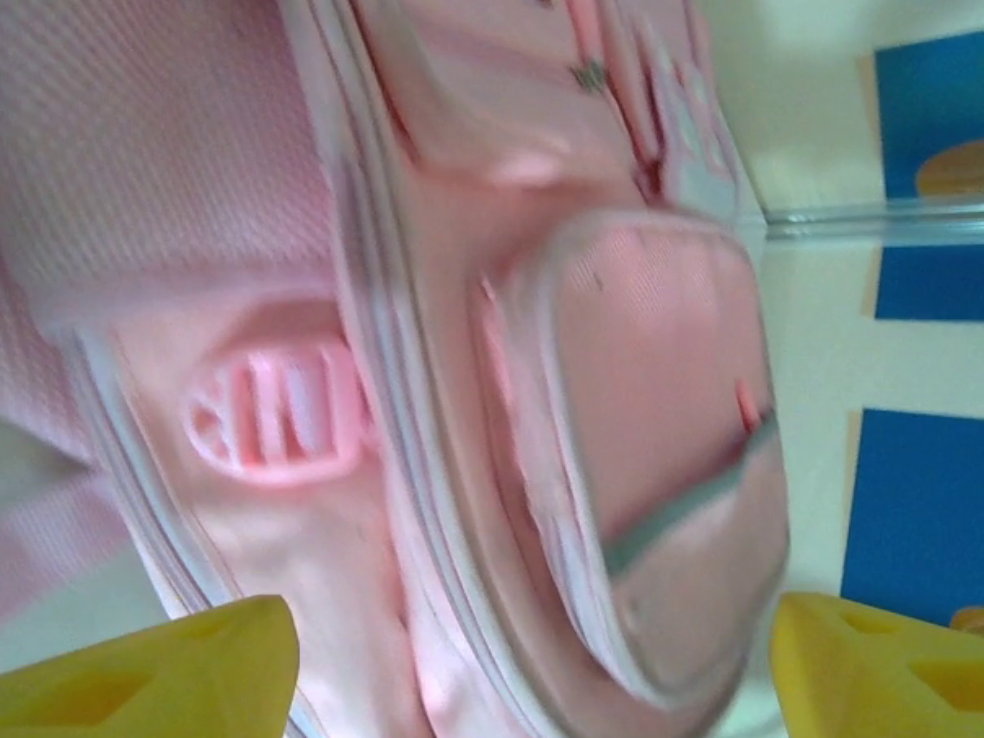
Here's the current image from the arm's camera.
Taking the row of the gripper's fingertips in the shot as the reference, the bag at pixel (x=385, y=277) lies above it.
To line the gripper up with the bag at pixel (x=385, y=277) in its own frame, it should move 32 mm left and 33 mm up.
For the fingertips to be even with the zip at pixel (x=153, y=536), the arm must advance 48 mm.
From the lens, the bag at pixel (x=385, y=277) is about 141 mm away.
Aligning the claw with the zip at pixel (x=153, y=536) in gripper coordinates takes 87 mm left and 22 mm down.
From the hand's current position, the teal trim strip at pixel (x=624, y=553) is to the right.
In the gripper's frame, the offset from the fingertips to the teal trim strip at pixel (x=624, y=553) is 26 mm right, 45 mm down and 71 mm forward.
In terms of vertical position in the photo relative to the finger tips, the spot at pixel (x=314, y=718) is further down.
